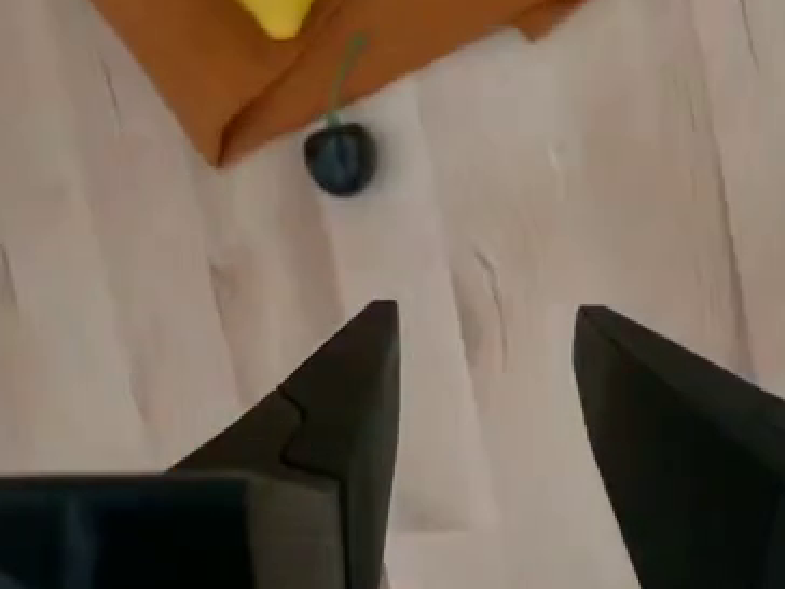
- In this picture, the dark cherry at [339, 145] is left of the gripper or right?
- Left
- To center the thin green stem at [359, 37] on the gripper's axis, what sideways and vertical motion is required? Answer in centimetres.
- 2.9 cm to the left and 2.8 cm up
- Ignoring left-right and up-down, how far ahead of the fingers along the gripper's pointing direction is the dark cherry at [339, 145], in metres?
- 0.133 m
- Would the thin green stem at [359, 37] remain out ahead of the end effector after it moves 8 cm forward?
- Yes
